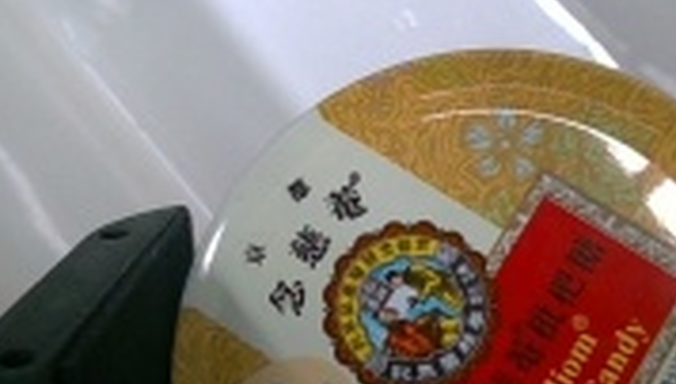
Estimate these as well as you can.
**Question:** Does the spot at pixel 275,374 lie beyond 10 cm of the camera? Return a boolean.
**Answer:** false

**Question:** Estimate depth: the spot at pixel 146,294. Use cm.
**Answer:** 8.4 cm from the camera.

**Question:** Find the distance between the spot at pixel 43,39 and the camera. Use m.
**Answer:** Estimated at 0.236 m.

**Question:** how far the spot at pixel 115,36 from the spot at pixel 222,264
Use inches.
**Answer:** It's about 6.6 in.

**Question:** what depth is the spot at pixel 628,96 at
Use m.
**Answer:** The depth is 0.076 m.

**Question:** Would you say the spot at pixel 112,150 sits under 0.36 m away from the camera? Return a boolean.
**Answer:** true

